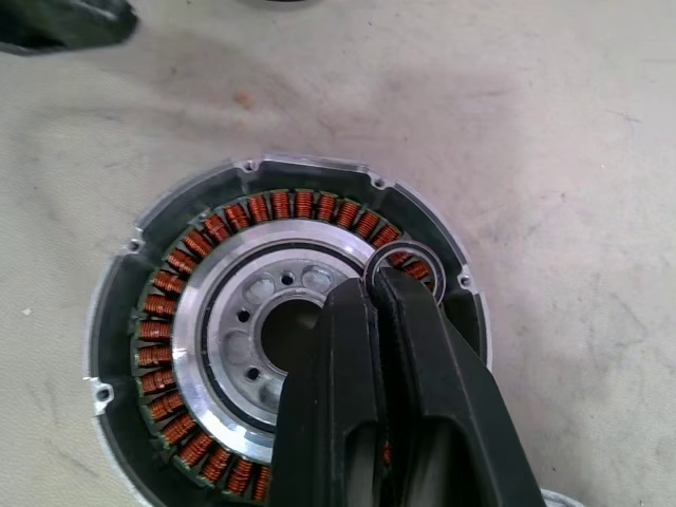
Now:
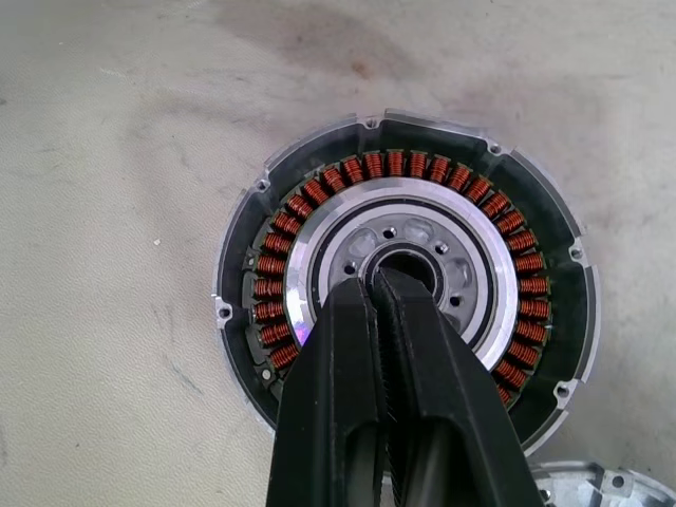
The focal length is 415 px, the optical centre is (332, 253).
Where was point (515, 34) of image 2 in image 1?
[396, 55]
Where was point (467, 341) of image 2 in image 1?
hidden
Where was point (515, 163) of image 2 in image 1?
[400, 195]
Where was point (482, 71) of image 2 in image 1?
[367, 94]
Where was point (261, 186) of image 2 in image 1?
[134, 246]
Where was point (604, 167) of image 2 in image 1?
[490, 182]
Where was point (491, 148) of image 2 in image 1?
[375, 182]
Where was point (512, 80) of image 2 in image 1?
[397, 102]
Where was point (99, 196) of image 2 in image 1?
out of view
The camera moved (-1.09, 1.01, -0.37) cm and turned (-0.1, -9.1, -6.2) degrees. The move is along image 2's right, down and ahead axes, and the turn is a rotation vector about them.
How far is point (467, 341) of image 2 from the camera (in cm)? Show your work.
Same point in image 1: hidden, so can't triangulate
Depth by eye ≈ 9.8 cm
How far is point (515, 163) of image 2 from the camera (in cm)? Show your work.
Same point in image 1: (400, 195)
Lens distortion: small
Corrected for the turn = (400, 195) rotated by (0.1, 9.1, 6.2) degrees = (476, 204)
Parallax in y = 204 − 163 = 41 px
Pixels from centre = 204 − 253 = -49 px
Depth = (focal length × move down − pixels from centre × move ahead) / parallax = (415 × 1.01 − (-49) × (-0.37)) / 41 = (419.15 − 18.13) / 41 = 401.02 / 41 = 9.8 cm
